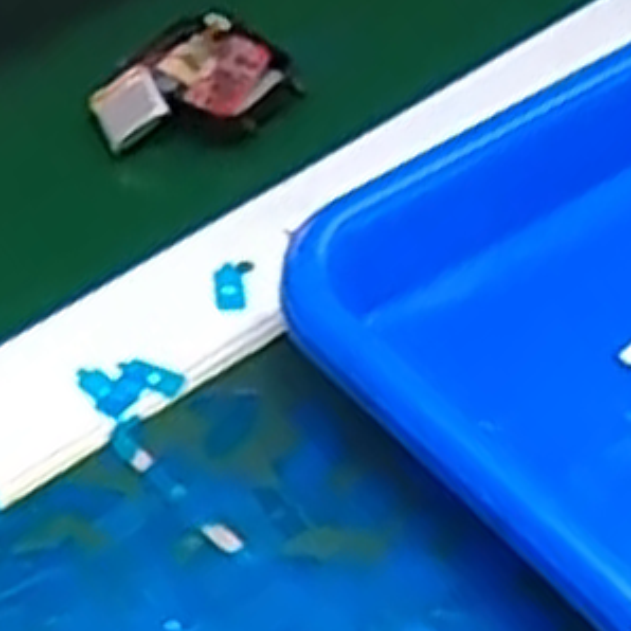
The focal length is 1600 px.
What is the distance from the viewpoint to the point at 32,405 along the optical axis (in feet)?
1.252

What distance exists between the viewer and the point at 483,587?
352mm

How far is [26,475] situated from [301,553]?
0.219 feet

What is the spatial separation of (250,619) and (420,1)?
121.1 centimetres

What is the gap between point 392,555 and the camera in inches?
14.03

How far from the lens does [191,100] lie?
459mm

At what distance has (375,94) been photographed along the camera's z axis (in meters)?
1.565

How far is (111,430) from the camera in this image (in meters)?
0.378

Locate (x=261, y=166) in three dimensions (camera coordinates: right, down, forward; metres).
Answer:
(-0.015, -0.042, 0.459)

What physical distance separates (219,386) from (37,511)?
0.189ft

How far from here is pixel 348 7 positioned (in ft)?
5.010

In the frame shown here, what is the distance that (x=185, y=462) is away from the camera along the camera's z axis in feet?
1.230

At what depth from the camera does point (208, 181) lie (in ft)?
1.519

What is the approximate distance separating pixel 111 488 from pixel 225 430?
0.032 meters

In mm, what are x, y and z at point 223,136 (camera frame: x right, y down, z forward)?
(-26, -50, 457)

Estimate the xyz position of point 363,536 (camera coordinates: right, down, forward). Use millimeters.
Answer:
(11, 50, 360)

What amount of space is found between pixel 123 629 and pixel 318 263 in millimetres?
96
